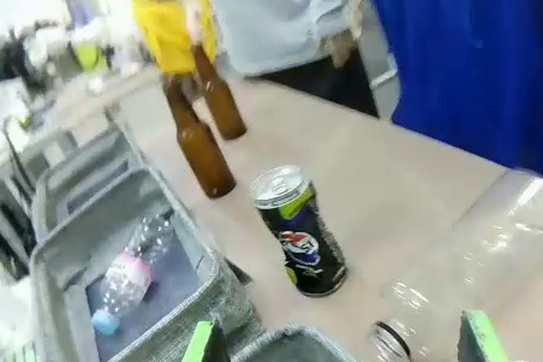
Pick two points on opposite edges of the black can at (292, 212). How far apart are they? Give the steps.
Physical size ≈ 14.0 cm
Edge pixels: (271, 169), (331, 292)
Size in pixels = √((331 − 271)² + (292 − 169)²) = 137 px
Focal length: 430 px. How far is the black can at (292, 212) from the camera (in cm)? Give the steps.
Distance from the camera = focal length × physical size / size in pixels = 430 × 14.0 / 137 = 43.9 cm
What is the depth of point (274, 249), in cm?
53.2
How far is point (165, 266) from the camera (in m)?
0.54
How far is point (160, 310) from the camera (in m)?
0.49
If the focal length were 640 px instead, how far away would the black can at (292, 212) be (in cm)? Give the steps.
Distance from the camera = focal length × physical size / size in pixels = 640 × 14.0 / 137 = 65.4 cm
